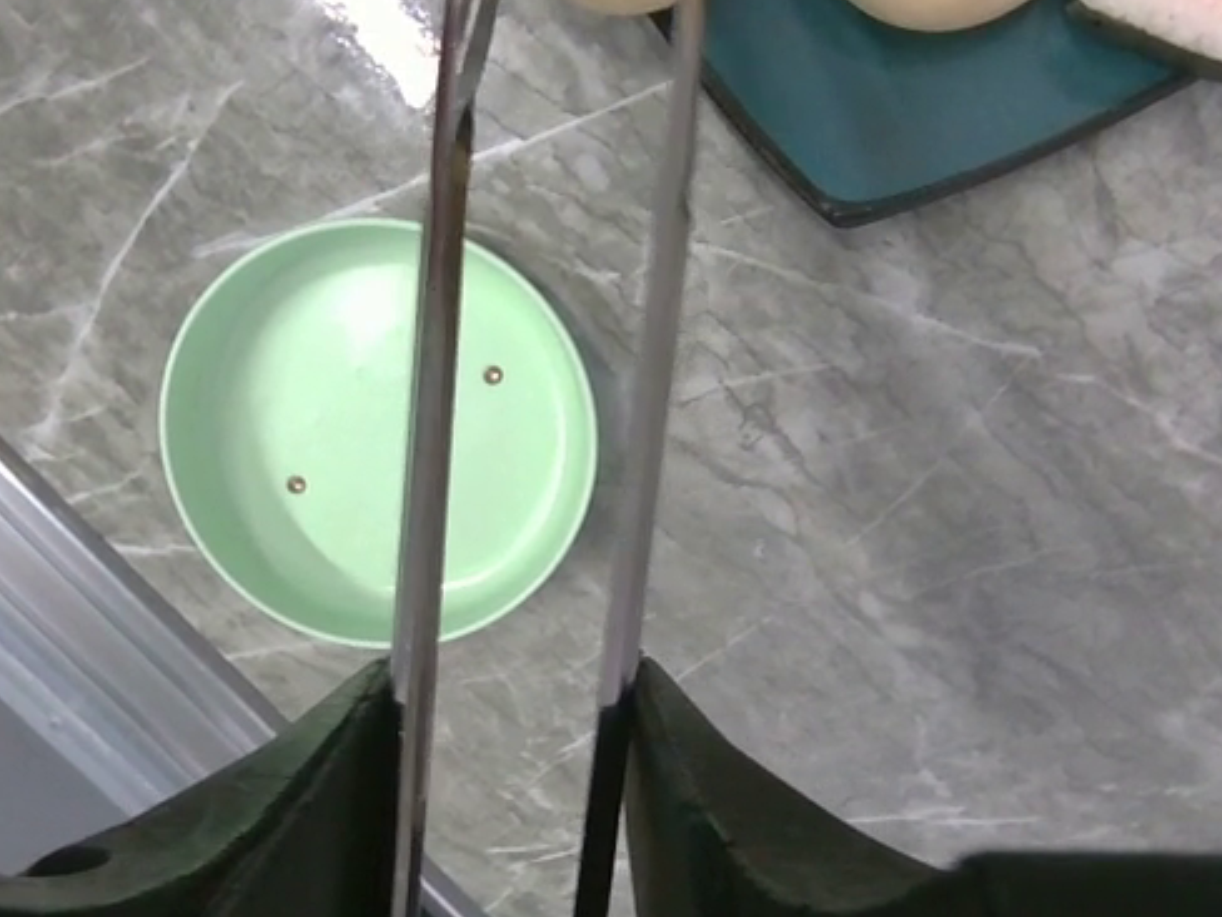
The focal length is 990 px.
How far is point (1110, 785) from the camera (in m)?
0.295
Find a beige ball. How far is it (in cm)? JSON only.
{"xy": [907, 3], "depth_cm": 18.3}
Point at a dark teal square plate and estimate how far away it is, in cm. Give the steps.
Position in the image: (880, 121)
Endpoints: (708, 83), (1124, 116)
Size in pixels = √((1124 - 708)² + (116 - 83)²) = 417 px
Actual size ≈ 8.4 cm
Distance from the camera = focal length · actual size / size in pixels = 990 · 8.4 / 417 = 19.9 cm
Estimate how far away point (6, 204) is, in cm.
28.3
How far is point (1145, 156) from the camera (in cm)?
21.6
